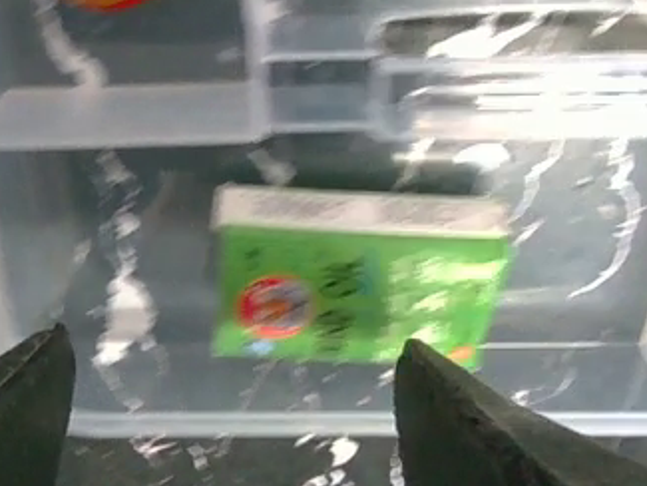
For grasp planning: is the width of the green box at (x=359, y=277) more than 20 mm? (Y/N) Answer: Y
For the tray at (x=313, y=419) to reach the green box at (x=359, y=277), which vertical direction in the image does it need to move? Answer: up
